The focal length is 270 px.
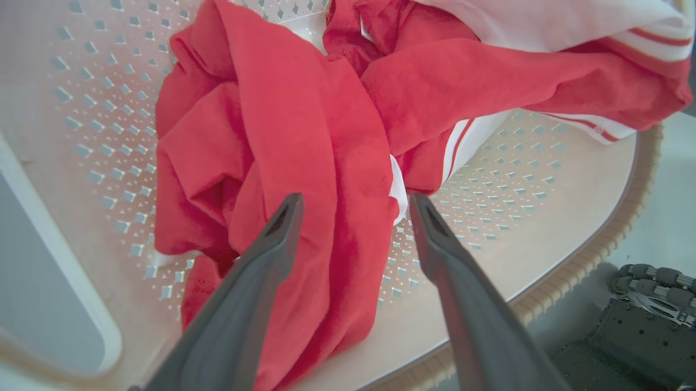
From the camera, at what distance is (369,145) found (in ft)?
0.476

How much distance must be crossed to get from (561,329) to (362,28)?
0.428 metres

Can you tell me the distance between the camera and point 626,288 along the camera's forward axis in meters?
0.325

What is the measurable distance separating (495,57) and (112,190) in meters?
0.200

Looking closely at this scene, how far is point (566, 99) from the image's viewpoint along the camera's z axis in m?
0.140

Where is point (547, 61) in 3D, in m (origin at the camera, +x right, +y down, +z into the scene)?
(0.100, -0.064, 0.130)

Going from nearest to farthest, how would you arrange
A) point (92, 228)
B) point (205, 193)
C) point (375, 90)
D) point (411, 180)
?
point (92, 228), point (205, 193), point (375, 90), point (411, 180)

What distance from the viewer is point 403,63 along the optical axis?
161mm

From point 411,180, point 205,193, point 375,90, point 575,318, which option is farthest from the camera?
point 575,318

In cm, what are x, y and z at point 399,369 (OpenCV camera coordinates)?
(2.3, 8.0, 11.6)

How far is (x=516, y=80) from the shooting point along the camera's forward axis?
135 millimetres

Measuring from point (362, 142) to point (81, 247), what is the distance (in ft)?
0.412

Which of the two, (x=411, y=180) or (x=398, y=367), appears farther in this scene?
(x=411, y=180)

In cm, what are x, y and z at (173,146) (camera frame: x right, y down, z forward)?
(-8.4, -2.0, 12.6)

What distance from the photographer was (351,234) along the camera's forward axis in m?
0.125

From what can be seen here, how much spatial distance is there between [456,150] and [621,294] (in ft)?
1.140

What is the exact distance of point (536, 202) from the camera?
181 mm

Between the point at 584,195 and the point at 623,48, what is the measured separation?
0.277 feet

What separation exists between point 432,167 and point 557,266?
0.104 meters

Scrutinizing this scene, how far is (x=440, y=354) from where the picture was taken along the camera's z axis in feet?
0.383

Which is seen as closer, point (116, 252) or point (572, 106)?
point (116, 252)

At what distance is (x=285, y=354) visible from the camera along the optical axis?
0.346 feet
